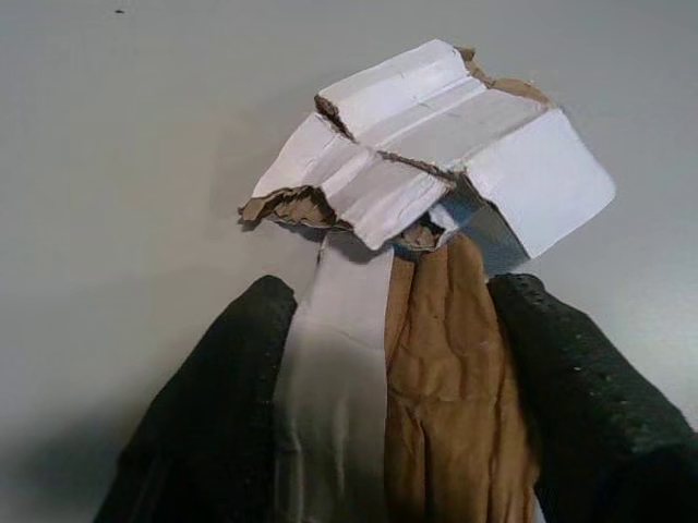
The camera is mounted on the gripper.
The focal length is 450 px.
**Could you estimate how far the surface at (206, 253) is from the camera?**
4 in

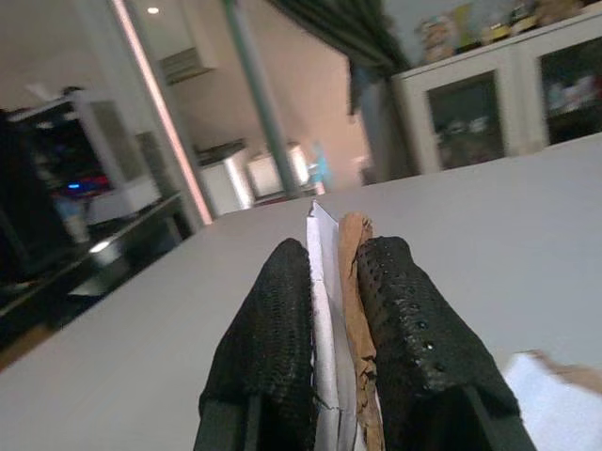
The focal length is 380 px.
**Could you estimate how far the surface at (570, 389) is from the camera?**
8 in

